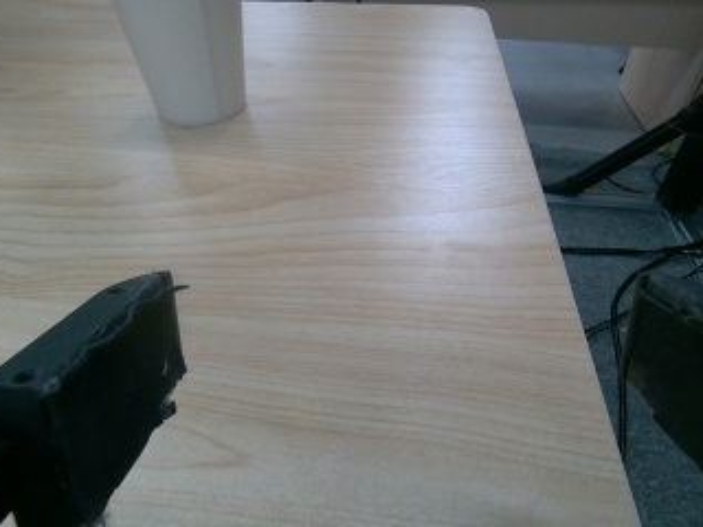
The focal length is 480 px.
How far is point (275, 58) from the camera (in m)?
0.36
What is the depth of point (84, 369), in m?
0.06
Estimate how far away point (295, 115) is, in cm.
28.8
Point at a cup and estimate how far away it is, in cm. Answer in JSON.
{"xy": [183, 31], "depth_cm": 23.8}
